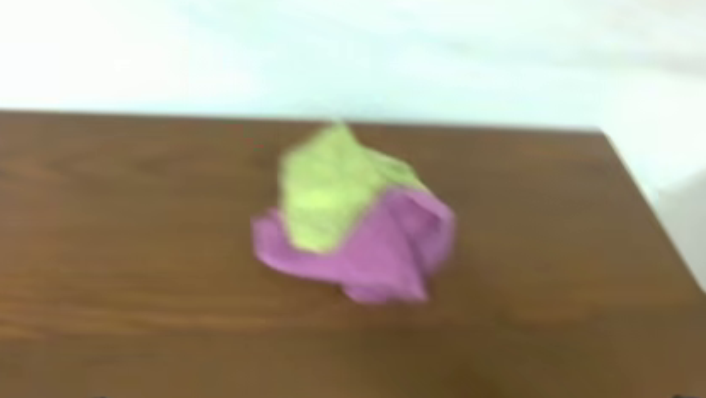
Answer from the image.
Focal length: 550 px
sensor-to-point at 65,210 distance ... 25 inches
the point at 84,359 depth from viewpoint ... 20 inches
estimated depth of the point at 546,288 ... 25 inches
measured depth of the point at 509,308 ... 24 inches
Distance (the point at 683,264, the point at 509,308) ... 10 inches
